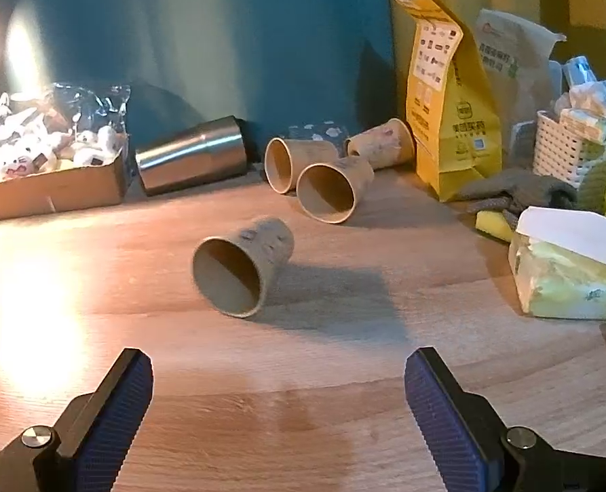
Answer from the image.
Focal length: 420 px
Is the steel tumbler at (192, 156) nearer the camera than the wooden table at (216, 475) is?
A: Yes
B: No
B
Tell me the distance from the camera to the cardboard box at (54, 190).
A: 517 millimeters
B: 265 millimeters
A
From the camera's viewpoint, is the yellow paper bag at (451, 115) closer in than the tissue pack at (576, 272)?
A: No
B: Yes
A
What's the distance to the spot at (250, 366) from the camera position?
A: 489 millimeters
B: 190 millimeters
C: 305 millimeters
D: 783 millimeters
C
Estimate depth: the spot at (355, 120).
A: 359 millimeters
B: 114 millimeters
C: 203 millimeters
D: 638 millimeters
D
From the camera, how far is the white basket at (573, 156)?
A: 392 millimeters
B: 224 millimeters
A
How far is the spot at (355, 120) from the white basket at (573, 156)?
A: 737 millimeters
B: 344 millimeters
B
